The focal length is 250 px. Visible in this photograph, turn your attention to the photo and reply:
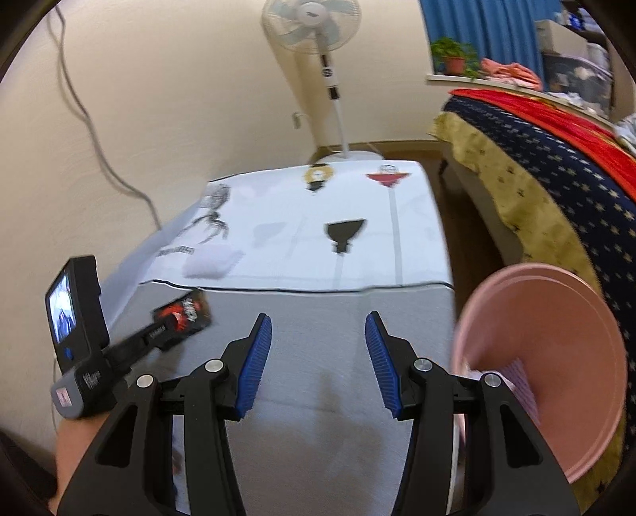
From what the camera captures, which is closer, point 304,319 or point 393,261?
point 304,319

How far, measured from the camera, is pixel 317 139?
140.3 cm

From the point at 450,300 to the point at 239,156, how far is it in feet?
2.28

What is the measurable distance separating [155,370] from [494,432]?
0.30 metres

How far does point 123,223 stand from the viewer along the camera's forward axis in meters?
0.32

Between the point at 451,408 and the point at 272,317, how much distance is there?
20.9 cm

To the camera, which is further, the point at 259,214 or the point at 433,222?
the point at 259,214

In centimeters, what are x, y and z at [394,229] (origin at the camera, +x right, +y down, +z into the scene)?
(9.7, -4.0, 29.6)

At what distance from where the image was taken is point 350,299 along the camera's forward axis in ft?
0.78

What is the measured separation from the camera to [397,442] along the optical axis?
12.9 cm

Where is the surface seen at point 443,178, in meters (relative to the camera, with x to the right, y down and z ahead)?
(0.641, -0.423, 1.076)

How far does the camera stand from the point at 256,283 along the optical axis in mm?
286

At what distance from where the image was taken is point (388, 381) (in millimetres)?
75

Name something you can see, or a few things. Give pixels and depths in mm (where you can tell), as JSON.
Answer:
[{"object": "standing white fan", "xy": [313, 24]}, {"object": "packet", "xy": [184, 312], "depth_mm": 238}, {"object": "star-patterned cover", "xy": [557, 158]}, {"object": "round pink plastic bin", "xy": [557, 357]}]

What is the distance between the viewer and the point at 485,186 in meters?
0.52

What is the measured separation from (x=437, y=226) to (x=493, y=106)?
0.48 m

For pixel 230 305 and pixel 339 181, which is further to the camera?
pixel 339 181

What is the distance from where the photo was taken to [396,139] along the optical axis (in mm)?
1311
